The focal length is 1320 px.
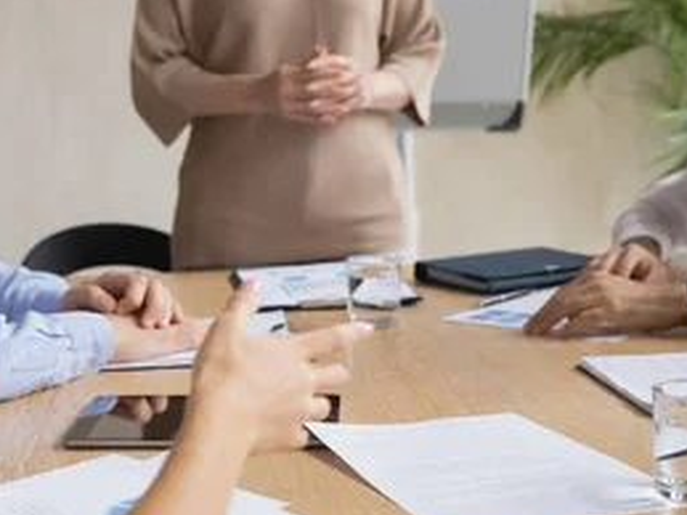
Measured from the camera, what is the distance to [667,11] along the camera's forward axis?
4155 millimetres

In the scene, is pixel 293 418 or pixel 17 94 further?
pixel 17 94

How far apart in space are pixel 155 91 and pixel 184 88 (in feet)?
0.38

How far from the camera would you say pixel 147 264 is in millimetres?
3033

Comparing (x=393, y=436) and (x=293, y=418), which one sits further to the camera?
(x=393, y=436)

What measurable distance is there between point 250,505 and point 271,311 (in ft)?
3.03

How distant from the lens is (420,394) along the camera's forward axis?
162 centimetres

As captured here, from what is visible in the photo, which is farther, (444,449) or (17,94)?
(17,94)

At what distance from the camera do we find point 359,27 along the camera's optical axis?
281 centimetres

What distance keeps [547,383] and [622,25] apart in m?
2.82

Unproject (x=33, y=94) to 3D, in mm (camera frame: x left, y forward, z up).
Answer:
(1028, 4301, 541)

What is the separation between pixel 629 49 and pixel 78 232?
6.90ft

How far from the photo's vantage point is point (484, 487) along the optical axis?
4.12ft

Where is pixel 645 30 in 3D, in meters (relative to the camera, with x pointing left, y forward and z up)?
(-0.95, 4.23, 0.72)

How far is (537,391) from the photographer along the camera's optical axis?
163cm

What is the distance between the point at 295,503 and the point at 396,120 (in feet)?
7.00

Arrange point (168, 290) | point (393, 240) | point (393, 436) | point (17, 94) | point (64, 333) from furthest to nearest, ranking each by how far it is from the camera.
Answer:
point (17, 94) > point (393, 240) > point (168, 290) > point (64, 333) > point (393, 436)

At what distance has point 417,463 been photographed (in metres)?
1.33

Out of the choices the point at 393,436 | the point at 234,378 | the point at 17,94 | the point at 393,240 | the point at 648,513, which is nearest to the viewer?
the point at 234,378

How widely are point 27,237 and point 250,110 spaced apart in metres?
1.96

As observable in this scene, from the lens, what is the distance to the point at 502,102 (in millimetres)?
3830

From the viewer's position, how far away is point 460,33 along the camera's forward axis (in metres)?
3.85

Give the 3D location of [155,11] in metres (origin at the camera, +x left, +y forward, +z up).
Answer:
(0.40, 2.76, 0.52)
